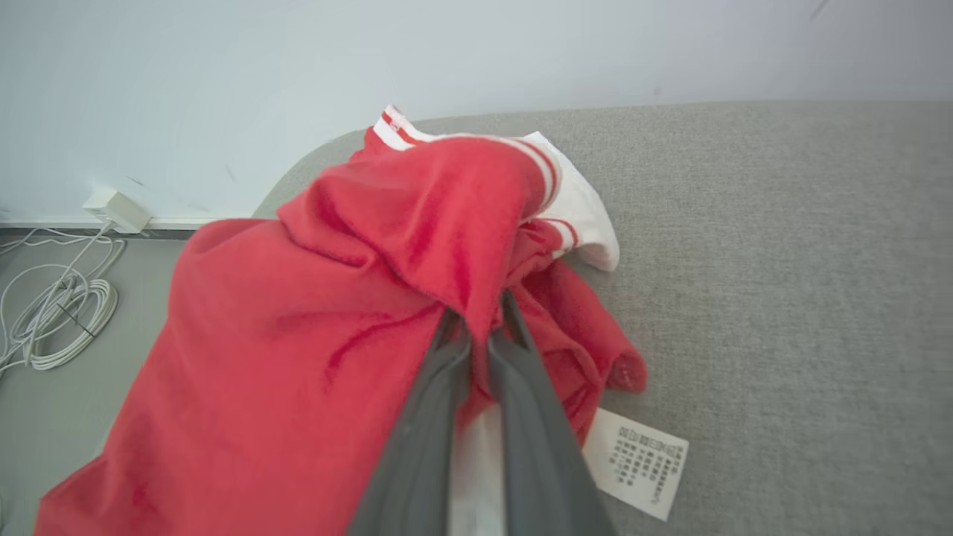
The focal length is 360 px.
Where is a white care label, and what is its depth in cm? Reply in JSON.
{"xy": [639, 462], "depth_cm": 11.3}
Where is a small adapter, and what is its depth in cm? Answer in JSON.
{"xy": [115, 211], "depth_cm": 68.6}
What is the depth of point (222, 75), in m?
0.40
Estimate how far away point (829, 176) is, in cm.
15.3
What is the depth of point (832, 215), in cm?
14.2
